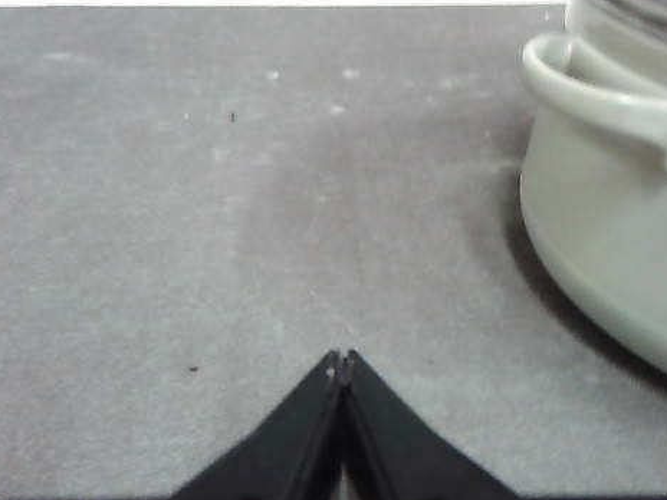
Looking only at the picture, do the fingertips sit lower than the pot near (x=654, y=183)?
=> Yes.
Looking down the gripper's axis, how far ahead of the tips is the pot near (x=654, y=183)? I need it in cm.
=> About 10.4 cm along the axis.
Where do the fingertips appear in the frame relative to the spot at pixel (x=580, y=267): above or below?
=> In the frame, the fingertips are below the spot at pixel (x=580, y=267).
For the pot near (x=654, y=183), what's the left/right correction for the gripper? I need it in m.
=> It's 0.108 m right.
